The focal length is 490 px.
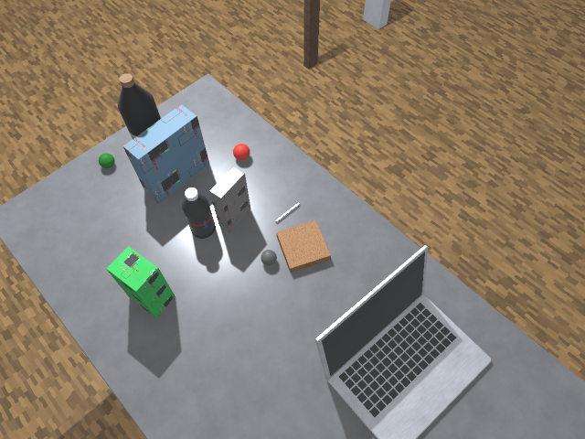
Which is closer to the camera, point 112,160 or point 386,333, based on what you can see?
point 386,333

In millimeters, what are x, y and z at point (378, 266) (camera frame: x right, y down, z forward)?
(215, 117, 1229)

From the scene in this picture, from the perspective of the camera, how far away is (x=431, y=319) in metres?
1.145

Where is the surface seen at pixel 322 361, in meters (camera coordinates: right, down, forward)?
(0.061, 0.291, 1.010)

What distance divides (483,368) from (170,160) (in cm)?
88.8

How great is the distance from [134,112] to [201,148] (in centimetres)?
20.5

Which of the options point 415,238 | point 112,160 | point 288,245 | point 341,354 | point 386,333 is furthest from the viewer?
point 415,238

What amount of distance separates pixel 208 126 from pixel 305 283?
1.892 feet

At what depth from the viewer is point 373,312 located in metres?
1.036

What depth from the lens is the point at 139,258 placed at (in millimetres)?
1063

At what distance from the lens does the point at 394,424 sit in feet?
3.389

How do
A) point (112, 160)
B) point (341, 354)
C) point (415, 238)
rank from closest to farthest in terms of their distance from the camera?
point (341, 354) < point (112, 160) < point (415, 238)

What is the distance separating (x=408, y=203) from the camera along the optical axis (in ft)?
7.729

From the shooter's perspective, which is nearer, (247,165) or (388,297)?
(388,297)

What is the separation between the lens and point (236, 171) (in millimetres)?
1179

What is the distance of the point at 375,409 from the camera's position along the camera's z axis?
41.26 inches

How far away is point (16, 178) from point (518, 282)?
242.4 centimetres

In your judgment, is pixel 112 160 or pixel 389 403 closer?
pixel 389 403

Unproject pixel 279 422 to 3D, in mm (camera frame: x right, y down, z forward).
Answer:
(-28, 430, 1050)

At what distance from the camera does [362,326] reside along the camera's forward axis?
1.040 m

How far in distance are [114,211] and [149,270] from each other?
347mm

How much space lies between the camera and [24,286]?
2168 mm

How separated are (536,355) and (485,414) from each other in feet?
0.611
